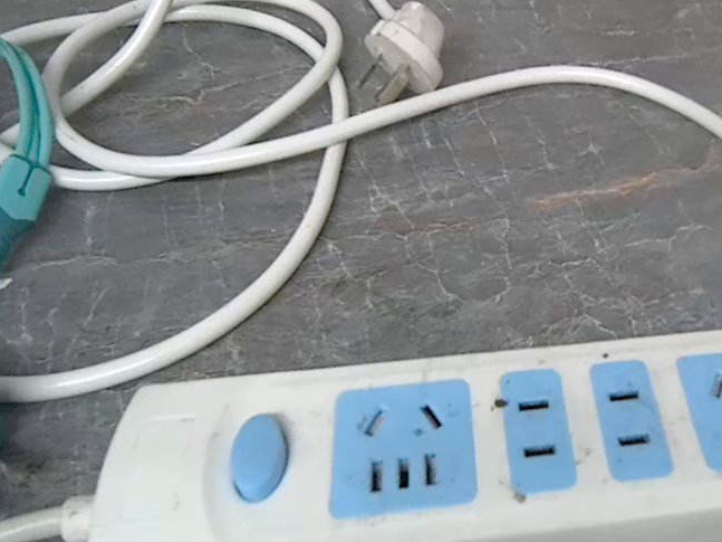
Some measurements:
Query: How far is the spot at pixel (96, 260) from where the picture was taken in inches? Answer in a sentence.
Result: The spot at pixel (96, 260) sits about 11.6 in away.
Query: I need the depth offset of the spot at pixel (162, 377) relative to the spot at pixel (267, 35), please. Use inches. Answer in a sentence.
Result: Depth difference is -5.1 in.
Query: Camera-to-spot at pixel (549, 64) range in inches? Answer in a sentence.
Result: It's roughly 13.5 in from the lens.
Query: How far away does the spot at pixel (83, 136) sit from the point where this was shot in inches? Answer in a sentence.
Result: The depth is 13.6 in.
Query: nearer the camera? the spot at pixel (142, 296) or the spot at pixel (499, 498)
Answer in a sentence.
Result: That would be the spot at pixel (499, 498).
